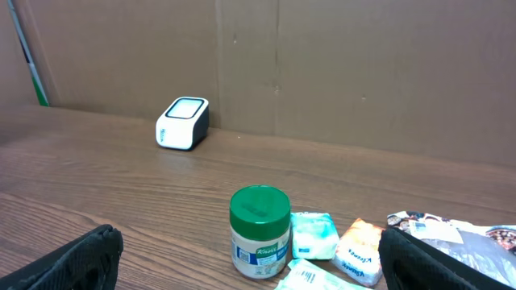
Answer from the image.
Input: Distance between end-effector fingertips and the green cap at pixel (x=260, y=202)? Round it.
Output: 18 centimeters
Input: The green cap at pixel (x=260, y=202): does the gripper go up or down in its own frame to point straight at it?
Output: down
